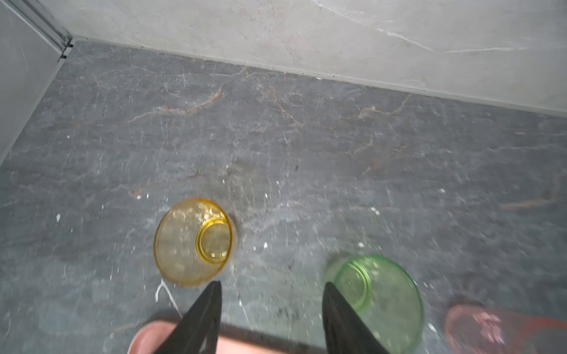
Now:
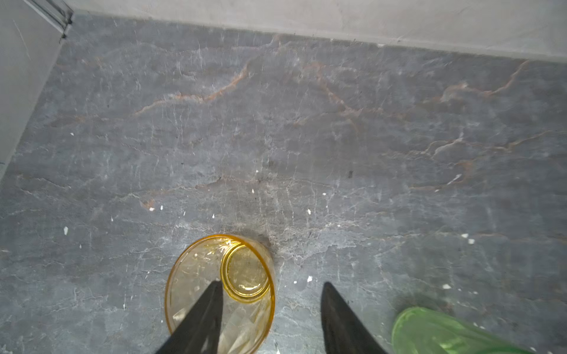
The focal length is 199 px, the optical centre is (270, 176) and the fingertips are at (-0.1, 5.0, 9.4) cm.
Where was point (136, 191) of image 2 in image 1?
[125, 183]
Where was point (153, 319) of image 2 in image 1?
[136, 286]
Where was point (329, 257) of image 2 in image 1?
[280, 228]
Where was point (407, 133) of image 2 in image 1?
[336, 139]
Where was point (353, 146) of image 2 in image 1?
[299, 148]
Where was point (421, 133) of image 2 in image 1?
[345, 139]
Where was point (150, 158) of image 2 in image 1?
[139, 157]
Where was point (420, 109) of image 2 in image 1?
[345, 123]
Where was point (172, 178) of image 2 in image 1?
[158, 172]
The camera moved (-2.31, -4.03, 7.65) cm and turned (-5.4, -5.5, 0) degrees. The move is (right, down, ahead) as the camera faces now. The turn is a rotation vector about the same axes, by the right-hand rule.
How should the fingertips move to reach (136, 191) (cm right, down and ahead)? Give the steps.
Same point in image 1: (125, 183)
Lens distortion: small
Corrected for the turn = (125, 183) rotated by (5.4, 5.5, 0) degrees = (152, 164)
Disparity in y = 164 - 191 = -27 px
Pixels from centre = 164 - 176 = -12 px
Depth = (focal length · move down - pixels from centre · move ahead) / disparity = (199 · (-4.03) - (-12) · 7.65) / (-27) = (-801.97 - (-91.8)) / (-27) = -710.17 / (-27) = 26.3 cm
Right of the camera ≈ -17.8 cm
Down from the camera ≈ 1.8 cm
From the fingertips = (right, down, depth) - fingertips = (-17.8, 1.8, 26.3) - (-0.1, 5.0, 9.4) = (-17.7, -3.2, 16.9) cm
Would the fingertips close on that exact spot? no
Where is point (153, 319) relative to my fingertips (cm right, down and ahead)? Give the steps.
Same point in image 1: (136, 286)
Lens distortion: small
Corrected for the turn = (136, 286) rotated by (5.4, 5.5, 0) degrees = (167, 257)
Disparity in y = 257 - 319 = -62 px
Pixels from centre = 257 - 176 = 81 px
Depth = (focal length · move down - pixels from centre · move ahead) / disparity = (199 · (-4.03) - 81 · 7.65) / (-62) = (-801.97 - 619.65) / (-62) = -1421.62 / (-62) = 22.9 cm
Right of the camera ≈ -13.5 cm
Down from the camera ≈ 15.4 cm
From the fingertips = (right, down, depth) - fingertips = (-13.5, 15.4, 22.9) - (-0.1, 5.0, 9.4) = (-13.4, 10.4, 13.5) cm
Would the fingertips close on that exact spot? no
